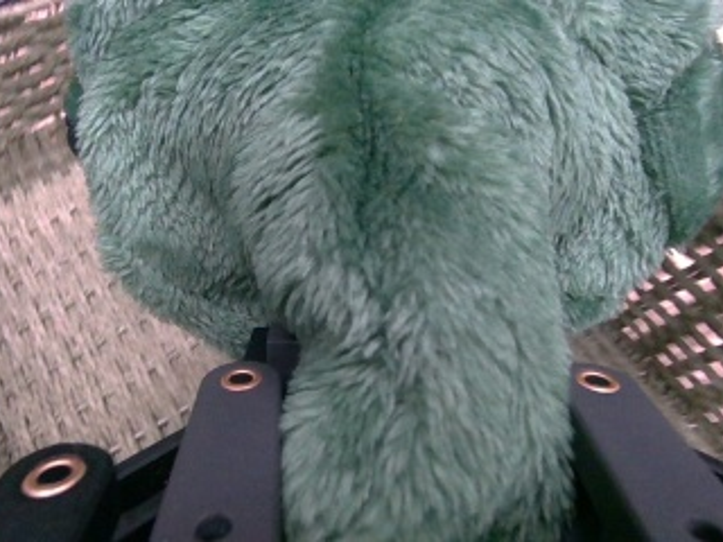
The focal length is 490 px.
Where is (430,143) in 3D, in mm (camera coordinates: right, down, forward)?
(10, -19, 75)

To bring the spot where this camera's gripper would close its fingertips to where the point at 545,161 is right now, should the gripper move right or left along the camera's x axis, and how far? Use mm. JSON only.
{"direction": "right", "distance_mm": 25}

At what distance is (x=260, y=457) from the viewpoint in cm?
6.1

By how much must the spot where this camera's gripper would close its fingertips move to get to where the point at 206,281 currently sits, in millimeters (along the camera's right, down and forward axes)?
(-36, -6, -19)

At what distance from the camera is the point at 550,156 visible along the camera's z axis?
84 millimetres

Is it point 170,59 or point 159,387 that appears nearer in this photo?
point 170,59

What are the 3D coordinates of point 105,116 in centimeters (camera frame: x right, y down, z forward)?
(-4.7, -2.8, 8.8)

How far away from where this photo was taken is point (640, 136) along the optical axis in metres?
0.093

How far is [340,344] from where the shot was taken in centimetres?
7.1

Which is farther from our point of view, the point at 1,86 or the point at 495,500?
the point at 1,86

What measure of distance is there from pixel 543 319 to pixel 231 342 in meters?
0.061

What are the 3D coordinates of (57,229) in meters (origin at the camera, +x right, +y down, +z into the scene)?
(-0.160, -0.022, 0.251)

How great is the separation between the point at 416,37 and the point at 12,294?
9.57 inches

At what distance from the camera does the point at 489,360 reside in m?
0.068

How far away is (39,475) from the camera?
2.37 inches

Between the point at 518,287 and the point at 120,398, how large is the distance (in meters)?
0.201

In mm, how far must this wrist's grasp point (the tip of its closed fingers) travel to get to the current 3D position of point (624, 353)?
163

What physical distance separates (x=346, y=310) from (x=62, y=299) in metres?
0.218

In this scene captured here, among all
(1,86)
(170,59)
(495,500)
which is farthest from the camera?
(1,86)

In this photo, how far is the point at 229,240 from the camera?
88 mm

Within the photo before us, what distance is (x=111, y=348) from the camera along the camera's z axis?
0.737ft

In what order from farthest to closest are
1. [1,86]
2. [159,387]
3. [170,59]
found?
1. [1,86]
2. [159,387]
3. [170,59]

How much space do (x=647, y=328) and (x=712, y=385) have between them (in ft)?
0.098

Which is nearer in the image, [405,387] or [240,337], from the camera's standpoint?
[405,387]

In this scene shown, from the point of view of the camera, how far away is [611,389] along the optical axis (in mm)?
76

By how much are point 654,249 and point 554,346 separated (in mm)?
41

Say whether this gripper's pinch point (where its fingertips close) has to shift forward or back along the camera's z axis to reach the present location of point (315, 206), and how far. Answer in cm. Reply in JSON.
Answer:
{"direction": "back", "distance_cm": 3.9}
